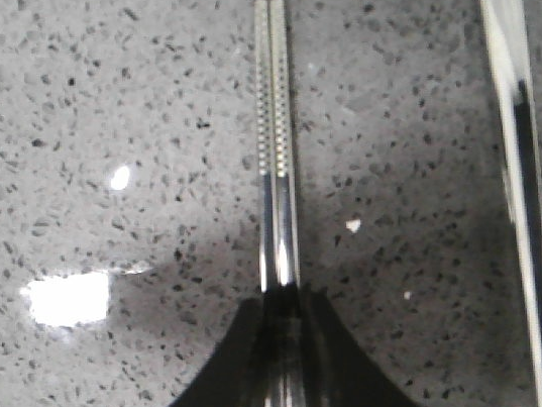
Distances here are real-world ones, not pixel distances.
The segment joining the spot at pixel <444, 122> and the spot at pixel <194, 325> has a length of 7.9 cm.
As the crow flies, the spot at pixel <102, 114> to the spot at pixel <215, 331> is 6.0 cm.
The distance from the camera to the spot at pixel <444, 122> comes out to 11.7 cm.
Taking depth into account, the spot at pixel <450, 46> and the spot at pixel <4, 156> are 11.0 cm apart.
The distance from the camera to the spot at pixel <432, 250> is 12.1 cm.
